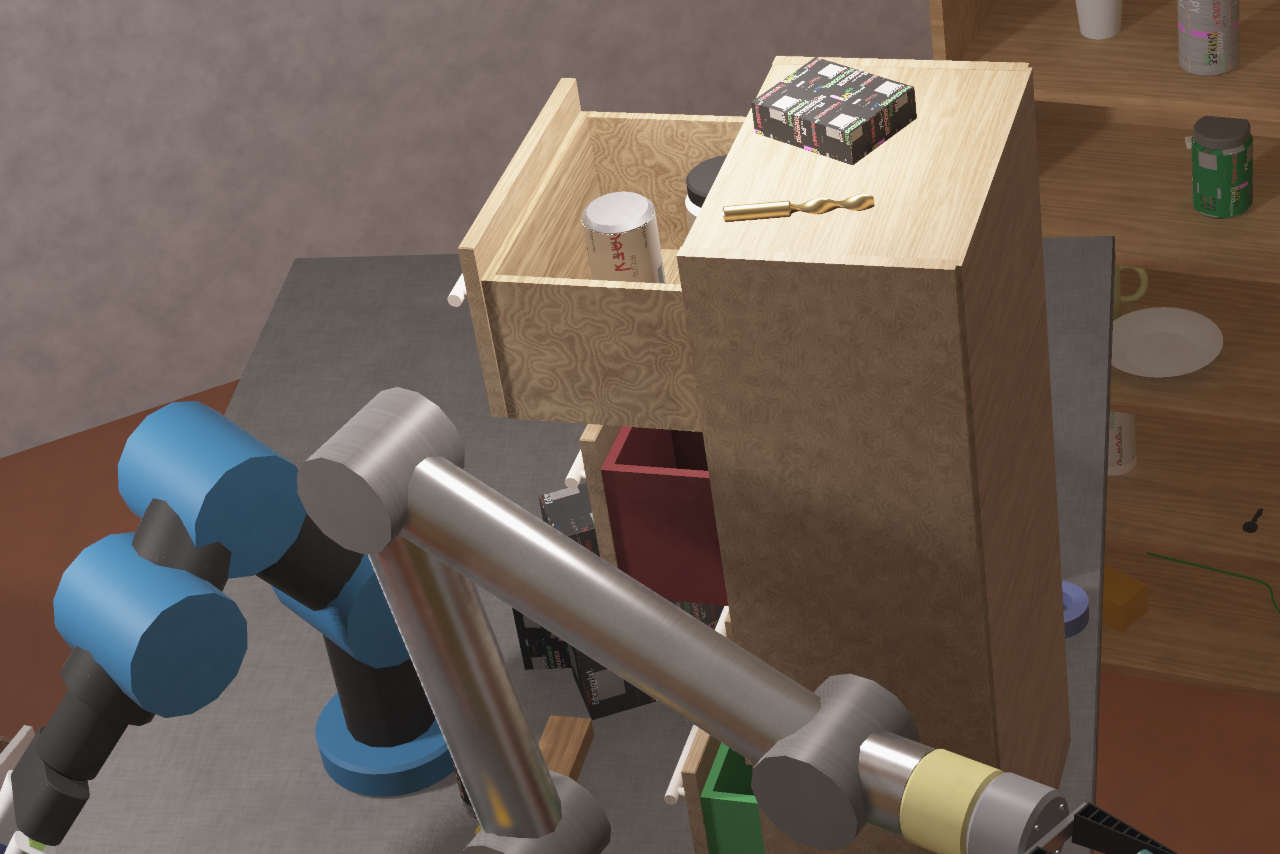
Does the gap between the lens and the box located at <834, 110> exceed 10 ft? True or false? Answer: false
Could you estimate how far point <709, 623> is from the camera? Tell me briefly. Answer: It's about 8.3 ft away.
Depth-wise, which is further back, point <74, 223> or point <889, 360>? Tell me briefly. Answer: Point <74, 223>.
What's the straight distance from the box located at <834, 110> over to point <709, 623>? Tell me briefly. Answer: Straight line: 2.2 ft.
